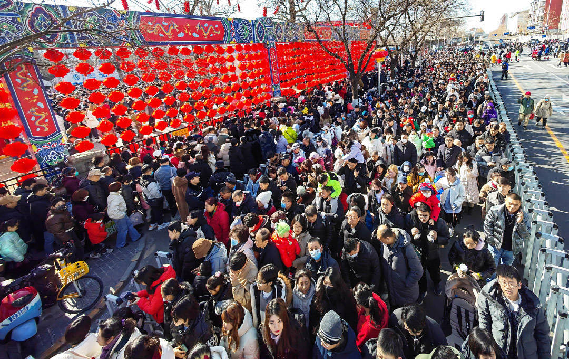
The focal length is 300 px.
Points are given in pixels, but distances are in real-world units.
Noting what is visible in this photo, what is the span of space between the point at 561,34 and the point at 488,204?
8107 cm

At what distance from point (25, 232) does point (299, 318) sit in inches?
221

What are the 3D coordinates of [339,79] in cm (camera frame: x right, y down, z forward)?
(438, -791, 2402)

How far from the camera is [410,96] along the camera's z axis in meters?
14.1

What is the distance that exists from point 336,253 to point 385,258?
1053mm

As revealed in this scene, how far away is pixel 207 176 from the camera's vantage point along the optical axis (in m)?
7.02

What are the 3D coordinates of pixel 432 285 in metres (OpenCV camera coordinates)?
(2.32, 1.66, 4.73)

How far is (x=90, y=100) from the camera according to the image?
275 inches

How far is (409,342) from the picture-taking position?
266cm

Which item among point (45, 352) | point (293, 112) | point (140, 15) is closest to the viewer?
point (45, 352)

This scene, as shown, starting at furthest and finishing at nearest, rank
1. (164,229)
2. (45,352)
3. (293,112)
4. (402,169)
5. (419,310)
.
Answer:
(293,112) > (164,229) > (402,169) > (45,352) > (419,310)

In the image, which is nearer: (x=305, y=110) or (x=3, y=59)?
(x=3, y=59)

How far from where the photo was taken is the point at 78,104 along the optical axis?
262 inches

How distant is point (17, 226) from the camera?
4863mm

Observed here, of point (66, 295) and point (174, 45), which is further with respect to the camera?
point (174, 45)

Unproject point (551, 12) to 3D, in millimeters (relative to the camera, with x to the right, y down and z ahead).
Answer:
(63473, -39663, 71750)

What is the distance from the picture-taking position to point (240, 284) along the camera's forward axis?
3404 millimetres

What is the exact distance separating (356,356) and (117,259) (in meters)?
5.45

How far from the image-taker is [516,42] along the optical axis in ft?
196

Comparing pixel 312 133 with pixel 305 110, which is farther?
pixel 305 110

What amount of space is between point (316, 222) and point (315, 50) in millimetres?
16296

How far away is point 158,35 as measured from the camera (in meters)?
9.79

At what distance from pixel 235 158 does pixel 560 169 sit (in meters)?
8.96
